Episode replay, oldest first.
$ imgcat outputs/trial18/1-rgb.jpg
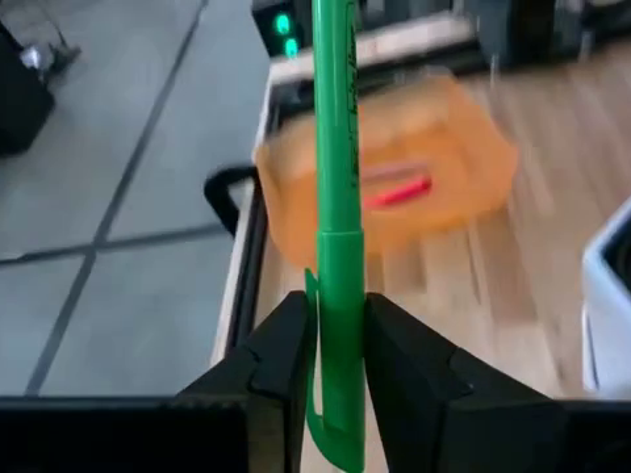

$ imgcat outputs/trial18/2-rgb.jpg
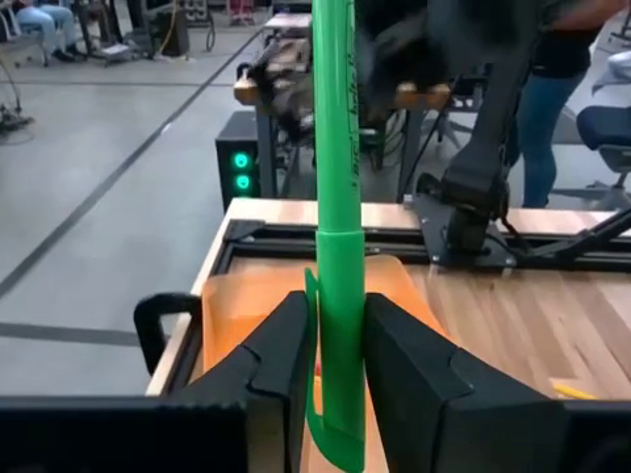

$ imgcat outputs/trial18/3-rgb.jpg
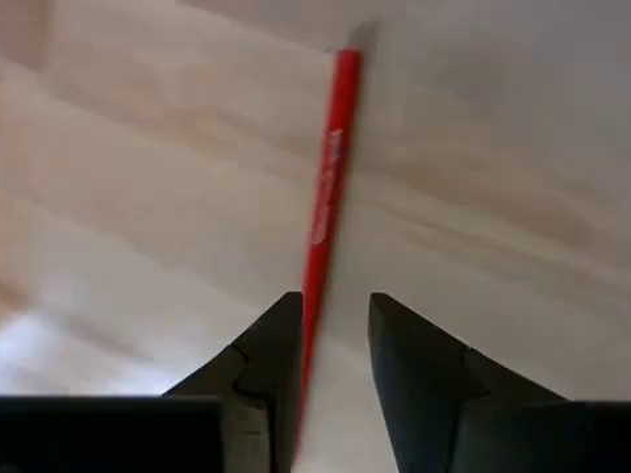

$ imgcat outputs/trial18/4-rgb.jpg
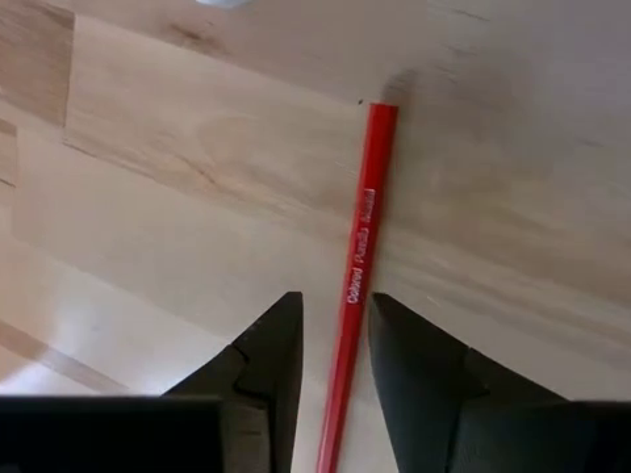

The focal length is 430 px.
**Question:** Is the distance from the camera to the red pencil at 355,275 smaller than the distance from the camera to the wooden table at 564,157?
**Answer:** No.

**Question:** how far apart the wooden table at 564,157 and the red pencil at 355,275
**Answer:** Roughly 0.06 m.

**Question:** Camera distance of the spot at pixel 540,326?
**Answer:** Depth: 0.12 m.

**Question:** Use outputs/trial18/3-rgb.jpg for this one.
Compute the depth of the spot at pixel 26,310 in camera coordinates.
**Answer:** 0.19 m, roughly.

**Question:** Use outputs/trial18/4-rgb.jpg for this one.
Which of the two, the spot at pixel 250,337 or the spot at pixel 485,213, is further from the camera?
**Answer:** The spot at pixel 485,213 is more distant.

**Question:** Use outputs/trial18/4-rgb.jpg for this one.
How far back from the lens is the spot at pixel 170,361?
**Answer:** Close to 0.16 m.

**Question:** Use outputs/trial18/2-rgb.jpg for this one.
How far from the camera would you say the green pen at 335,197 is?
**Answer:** The depth is 0.10 m.

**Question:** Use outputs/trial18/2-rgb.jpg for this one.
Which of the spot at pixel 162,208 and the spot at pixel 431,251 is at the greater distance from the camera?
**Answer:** The spot at pixel 162,208 is more distant.

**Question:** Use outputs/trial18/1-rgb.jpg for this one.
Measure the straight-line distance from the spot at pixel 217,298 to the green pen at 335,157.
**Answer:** I get 1.53 m.

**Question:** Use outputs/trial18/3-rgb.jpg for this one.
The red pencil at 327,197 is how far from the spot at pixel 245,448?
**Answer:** That's roughly 0.10 m.

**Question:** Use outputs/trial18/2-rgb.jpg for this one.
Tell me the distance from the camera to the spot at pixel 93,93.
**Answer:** I'd say 4.31 m.

